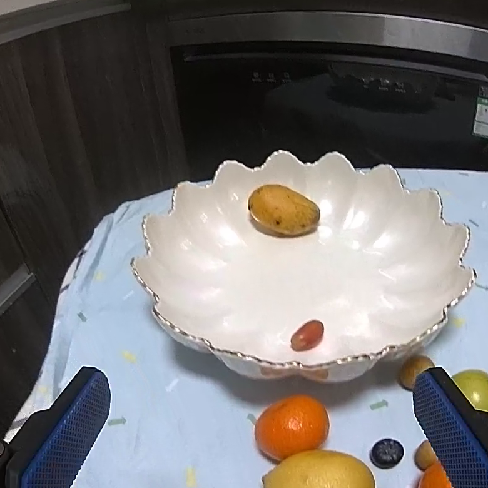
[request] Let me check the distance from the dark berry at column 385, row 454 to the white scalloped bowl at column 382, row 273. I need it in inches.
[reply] about 7.1 in
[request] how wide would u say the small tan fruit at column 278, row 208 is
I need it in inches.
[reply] about 2.0 in
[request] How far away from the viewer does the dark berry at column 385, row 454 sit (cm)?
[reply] about 21.5 cm
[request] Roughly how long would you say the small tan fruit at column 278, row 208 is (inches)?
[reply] about 3.0 in
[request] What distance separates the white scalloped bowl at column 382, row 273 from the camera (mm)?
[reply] about 352 mm
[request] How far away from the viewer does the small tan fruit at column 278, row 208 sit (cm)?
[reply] about 38.5 cm
